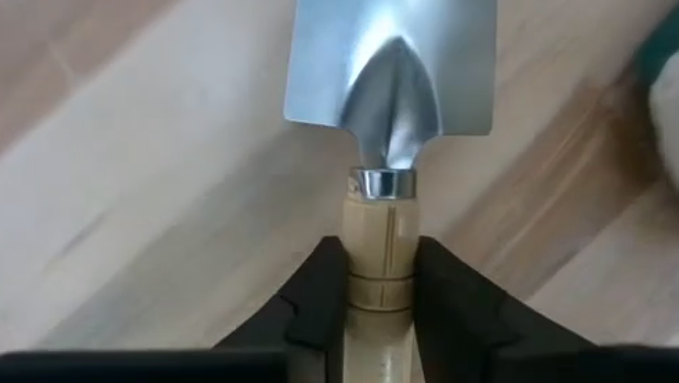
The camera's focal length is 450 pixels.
the depth at the silver-bladed hand trowel at [392, 55]? Measure in cm.

About 9.3 cm.

Let me know the depth of the spot at [102, 4]. Measure in cm.

About 12.3 cm.

What is the distance between the camera and the spot at [456, 357]? Measure in cm.

About 7.0 cm.

Is the spot at [66, 279] less than 30 cm out from the lens? True or false?

True.

